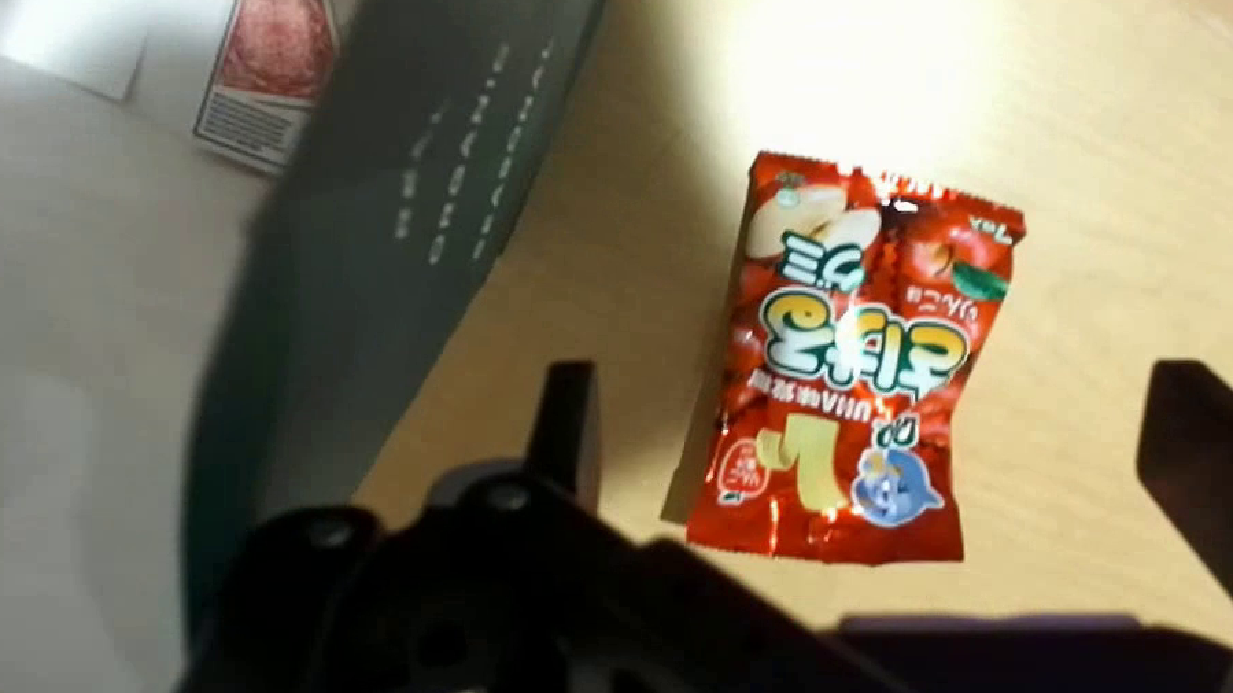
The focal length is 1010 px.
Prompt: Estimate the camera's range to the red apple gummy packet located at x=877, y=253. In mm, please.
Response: 357 mm.

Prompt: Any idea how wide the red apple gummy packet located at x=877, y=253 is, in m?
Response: 0.088 m.

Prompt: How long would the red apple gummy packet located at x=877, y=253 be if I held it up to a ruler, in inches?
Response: 5.6 in.

